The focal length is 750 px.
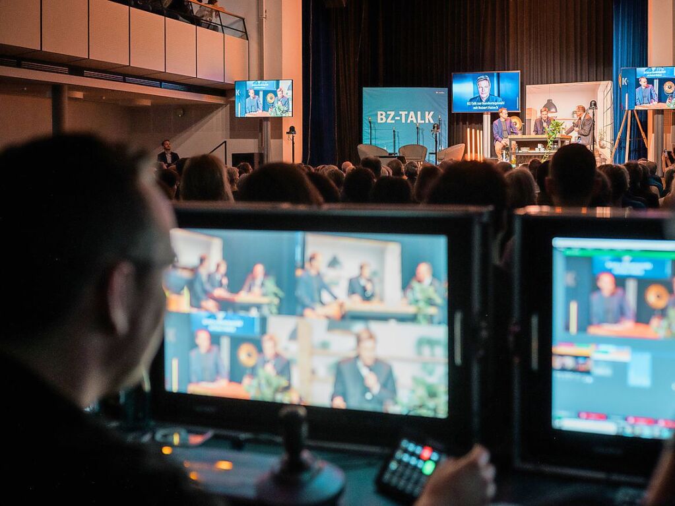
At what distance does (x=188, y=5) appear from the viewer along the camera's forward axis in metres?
13.4

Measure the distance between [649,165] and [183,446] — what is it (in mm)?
7480

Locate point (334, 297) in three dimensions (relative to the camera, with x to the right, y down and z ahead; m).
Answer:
(-0.01, 0.08, 1.32)

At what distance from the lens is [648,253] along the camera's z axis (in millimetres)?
1199

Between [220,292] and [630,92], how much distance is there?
1264cm

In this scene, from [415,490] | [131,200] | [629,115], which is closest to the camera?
[131,200]

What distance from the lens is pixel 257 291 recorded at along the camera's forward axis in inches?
53.9

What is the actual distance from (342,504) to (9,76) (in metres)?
10.3

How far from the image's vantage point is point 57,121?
11.6 metres

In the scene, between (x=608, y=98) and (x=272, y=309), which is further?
(x=608, y=98)

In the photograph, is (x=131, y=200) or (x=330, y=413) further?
(x=330, y=413)

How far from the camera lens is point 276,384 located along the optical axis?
4.54 feet

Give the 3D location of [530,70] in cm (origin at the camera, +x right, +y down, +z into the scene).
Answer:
(412, -391, 1608)

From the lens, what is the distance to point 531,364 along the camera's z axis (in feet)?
4.21

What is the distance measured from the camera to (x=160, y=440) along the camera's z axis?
1.47 m

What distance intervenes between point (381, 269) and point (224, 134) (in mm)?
14041

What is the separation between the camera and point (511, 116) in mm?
15641

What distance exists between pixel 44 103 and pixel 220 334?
13.8 meters

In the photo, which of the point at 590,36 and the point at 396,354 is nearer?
the point at 396,354

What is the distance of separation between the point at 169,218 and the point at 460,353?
55 cm

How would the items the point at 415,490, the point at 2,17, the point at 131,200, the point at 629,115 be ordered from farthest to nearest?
1. the point at 629,115
2. the point at 2,17
3. the point at 415,490
4. the point at 131,200

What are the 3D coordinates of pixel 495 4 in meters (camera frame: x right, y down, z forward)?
(3.46, -5.45, 16.50)

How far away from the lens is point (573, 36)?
51.6 ft
